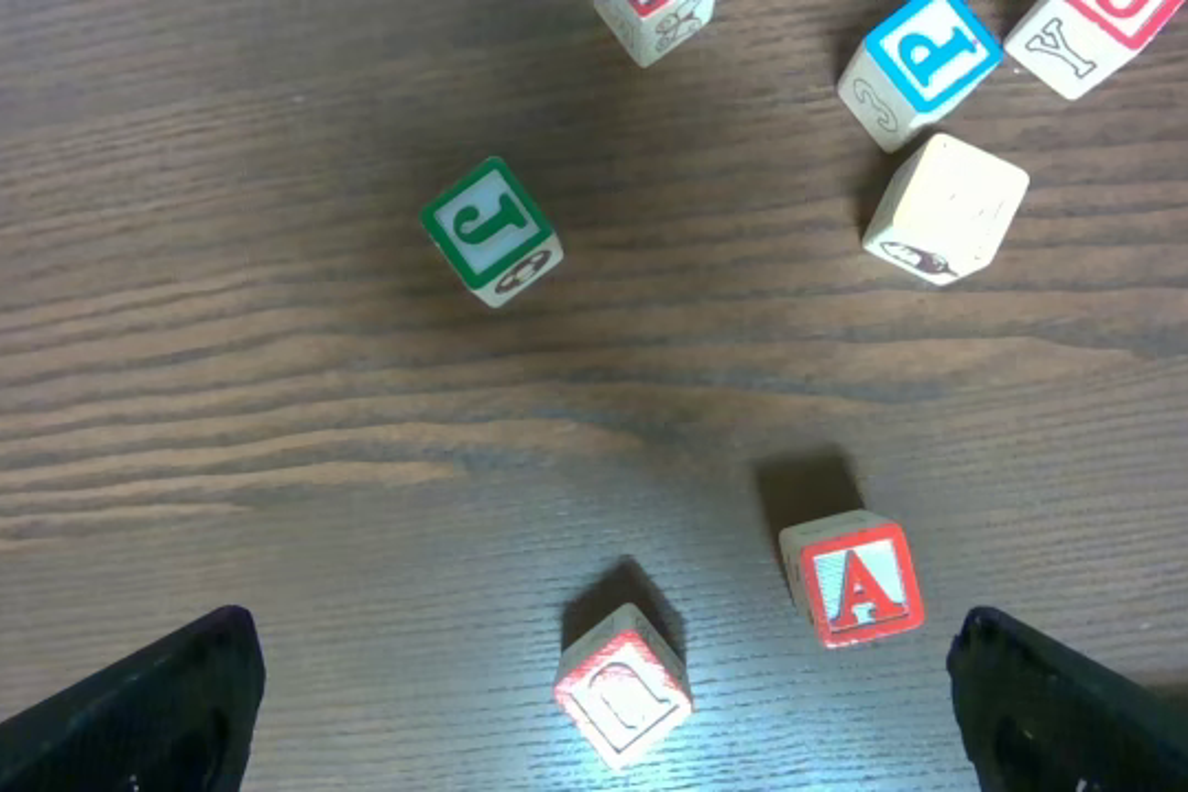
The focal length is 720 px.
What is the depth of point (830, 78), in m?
0.23
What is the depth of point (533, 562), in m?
0.23
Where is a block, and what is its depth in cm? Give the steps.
Pixel: (485, 221)
Edges: (451, 265), (534, 203)
Size in pixels = sqrt((534 - 451)^2 + (265 - 203)^2) = 104 px
Actual size ≈ 3.0 cm
Distance from the camera = focal length * actual size / size in pixels = 720 * 3.0 / 104 = 20.8 cm
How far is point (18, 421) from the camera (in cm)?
24.3
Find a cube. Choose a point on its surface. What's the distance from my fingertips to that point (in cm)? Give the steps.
Where the fingertips would meet: pixel (590, 650), depth ≈ 9.5 cm
Cube: pixel (953, 199), depth ≈ 20.0 cm
Ahead = object depth - fingertip depth = 20.0 - 9.5 = 10.5 cm
Right of the fingertips ≈ 10.1 cm
Down from the fingertips ≈ -9.0 cm
Distance = sqrt(ahead^2 + right^2 + down^2) = sqrt(10.5^2 + 10.1^2 + (-9.0)^2) = 17.1 cm
